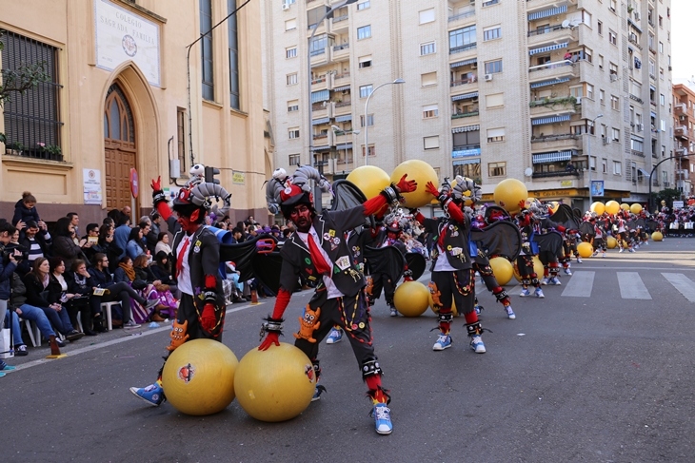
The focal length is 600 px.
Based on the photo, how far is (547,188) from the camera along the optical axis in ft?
145

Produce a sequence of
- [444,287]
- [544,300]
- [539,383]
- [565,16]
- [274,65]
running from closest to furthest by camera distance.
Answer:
[539,383] → [444,287] → [544,300] → [565,16] → [274,65]

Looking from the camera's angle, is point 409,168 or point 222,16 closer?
point 409,168

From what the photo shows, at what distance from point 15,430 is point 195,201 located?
7.82 feet

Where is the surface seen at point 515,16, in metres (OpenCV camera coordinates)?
(12.21, -15.63, 43.59)

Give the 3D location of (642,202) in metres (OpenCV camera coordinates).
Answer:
(27.56, -2.67, 56.12)

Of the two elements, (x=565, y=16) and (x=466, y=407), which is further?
(x=565, y=16)

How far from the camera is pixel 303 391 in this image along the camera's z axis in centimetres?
468

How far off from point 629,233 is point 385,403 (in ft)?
90.0

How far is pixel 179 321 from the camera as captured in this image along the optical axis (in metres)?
5.35

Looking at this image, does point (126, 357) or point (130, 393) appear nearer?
point (130, 393)

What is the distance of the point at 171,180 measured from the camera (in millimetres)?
18828

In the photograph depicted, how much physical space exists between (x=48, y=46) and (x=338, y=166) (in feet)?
123

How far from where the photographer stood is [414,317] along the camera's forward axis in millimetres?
9961

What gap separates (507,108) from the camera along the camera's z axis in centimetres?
4459

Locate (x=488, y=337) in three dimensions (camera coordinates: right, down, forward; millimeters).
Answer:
(1927, 1441, 8180)

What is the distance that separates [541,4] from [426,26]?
877 cm

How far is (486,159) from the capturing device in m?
45.7

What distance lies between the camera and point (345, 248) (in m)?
4.98

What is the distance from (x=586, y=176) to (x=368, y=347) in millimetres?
43011

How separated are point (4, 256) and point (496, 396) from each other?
6.77 meters

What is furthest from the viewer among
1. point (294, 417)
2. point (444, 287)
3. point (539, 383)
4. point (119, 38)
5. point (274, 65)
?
point (274, 65)

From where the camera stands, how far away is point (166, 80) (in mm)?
18625
